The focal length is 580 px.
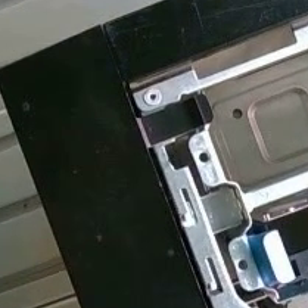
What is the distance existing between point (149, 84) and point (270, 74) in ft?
0.586

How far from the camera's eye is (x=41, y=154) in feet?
0.565

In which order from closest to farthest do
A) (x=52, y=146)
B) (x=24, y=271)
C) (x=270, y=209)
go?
(x=52, y=146), (x=270, y=209), (x=24, y=271)

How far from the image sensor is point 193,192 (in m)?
0.174

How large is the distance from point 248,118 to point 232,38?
0.171m

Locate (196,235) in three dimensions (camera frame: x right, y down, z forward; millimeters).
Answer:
(13, 24, 172)

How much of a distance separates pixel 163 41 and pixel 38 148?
0.155ft

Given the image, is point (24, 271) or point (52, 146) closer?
point (52, 146)

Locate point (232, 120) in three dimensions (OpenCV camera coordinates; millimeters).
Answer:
(45, -19, 340)

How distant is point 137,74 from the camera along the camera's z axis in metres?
0.173

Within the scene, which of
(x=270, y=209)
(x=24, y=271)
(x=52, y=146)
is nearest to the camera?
(x=52, y=146)

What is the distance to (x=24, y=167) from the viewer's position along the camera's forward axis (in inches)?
13.76

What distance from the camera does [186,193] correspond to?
174 mm

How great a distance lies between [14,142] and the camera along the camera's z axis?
1.157 feet

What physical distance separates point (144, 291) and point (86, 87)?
6.2 centimetres

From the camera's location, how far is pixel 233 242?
181 millimetres

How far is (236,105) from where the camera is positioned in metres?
0.340

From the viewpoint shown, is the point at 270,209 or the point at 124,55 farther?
the point at 270,209

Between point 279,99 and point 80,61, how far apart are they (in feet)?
0.627

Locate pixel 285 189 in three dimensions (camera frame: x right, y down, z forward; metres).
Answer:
(0.042, 0.011, 0.186)

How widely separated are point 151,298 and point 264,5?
91 mm

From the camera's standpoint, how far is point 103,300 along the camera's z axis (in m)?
0.167
